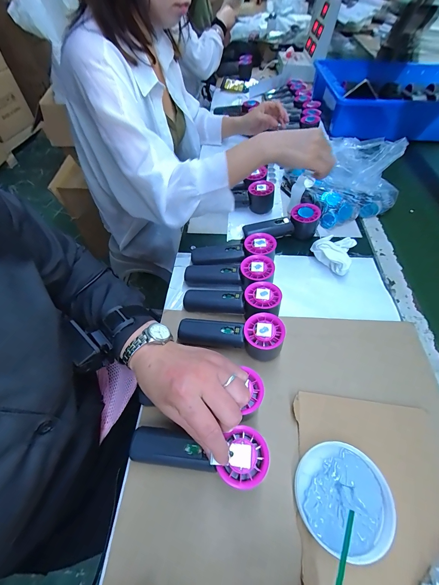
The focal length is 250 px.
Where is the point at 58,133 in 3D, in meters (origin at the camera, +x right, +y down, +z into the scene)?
(-1.037, -1.021, 1.624)

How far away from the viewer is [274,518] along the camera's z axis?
0.923 ft

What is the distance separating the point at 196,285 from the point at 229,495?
0.991 ft

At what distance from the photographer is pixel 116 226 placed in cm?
73.3

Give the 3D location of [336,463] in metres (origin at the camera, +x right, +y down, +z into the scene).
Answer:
(0.140, 0.204, 0.301)

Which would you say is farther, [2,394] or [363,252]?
[363,252]

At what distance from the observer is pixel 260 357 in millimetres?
376

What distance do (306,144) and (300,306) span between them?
0.263m

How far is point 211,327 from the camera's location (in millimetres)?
380

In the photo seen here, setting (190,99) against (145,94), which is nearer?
(145,94)

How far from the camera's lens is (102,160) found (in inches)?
20.96

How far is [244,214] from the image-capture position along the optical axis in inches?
23.47

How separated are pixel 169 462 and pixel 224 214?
479 mm

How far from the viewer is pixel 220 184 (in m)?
0.419

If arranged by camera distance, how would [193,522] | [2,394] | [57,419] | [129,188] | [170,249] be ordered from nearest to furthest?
[2,394]
[57,419]
[193,522]
[129,188]
[170,249]

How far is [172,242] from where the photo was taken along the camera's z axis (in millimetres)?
776

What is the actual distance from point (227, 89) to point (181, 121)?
632 millimetres

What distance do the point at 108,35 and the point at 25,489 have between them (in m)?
0.668

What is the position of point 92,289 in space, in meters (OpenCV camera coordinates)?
(-0.160, -0.004, 0.318)

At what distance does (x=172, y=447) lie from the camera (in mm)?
287

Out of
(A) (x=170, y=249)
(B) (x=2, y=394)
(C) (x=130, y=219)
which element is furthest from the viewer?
(A) (x=170, y=249)

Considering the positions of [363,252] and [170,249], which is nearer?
[363,252]

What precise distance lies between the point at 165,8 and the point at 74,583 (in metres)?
1.404
